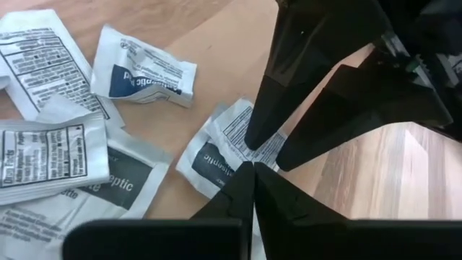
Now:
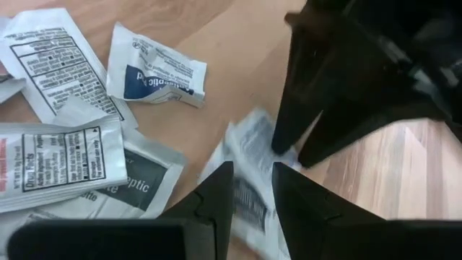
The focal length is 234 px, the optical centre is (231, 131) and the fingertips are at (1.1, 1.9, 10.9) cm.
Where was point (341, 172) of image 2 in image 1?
[336, 173]
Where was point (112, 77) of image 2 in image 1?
[97, 76]
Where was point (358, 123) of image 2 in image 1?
[347, 120]
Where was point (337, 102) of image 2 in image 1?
[328, 100]
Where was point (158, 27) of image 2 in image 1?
[148, 29]
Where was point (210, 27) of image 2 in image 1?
[201, 29]
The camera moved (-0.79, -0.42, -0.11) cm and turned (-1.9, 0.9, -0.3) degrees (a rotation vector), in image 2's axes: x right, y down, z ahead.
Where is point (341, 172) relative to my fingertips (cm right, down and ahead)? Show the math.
Match in image 1: (336, 173)
Lens distortion: small
Without the rotation = (336, 173) rotated by (1.9, -0.9, 0.3) degrees = (331, 165)
Disparity in x = 331 - 341 = -10 px
Pixels from centre = 331 - 231 = 100 px
Depth = (focal length · move right - pixels from centre · move ahead) / disparity = (234 · (-0.79) - 100 · (-0.11)) / (-10) = (-184.86 - (-11)) / (-10) = -173.86 / (-10) = 17.4 cm
Right of the camera = (x - centre x) · depth / focal length = (341 - 231) · 17.4 / 234 = 8.2 cm
Down from the camera = (y - centre y) · depth / focal length = (172 - 131) · 17.4 / 234 = 3.0 cm
From the fingertips = (right, down, depth) - fingertips = (8.2, 3.0, 17.4) - (1.1, 1.9, 10.9) = (7.1, 1.1, 6.5) cm
Between the fingers? no
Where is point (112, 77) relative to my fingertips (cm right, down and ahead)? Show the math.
Match in image 1: (97, 76)
Lens distortion: small
Without the rotation = (97, 76) rotated by (1.9, -0.9, 0.3) degrees = (91, 66)
Disparity in x = 91 - 112 = -21 px
Pixels from centre = 91 - 231 = -140 px
Depth = (focal length · move right - pixels from centre · move ahead) / disparity = (234 · (-0.79) - (-140) · (-0.11)) / (-21) = (-184.86 - 15.4) / (-21) = -200.26 / (-21) = 9.5 cm
Right of the camera = (x - centre x) · depth / focal length = (112 - 231) · 9.5 / 234 = -4.8 cm
Down from the camera = (y - centre y) · depth / focal length = (77 - 131) · 9.5 / 234 = -2.2 cm
From the fingertips = (right, down, depth) - fingertips = (-4.8, -2.2, 9.5) - (1.1, 1.9, 10.9) = (-5.9, -4.1, -1.4) cm
Between the fingers? no
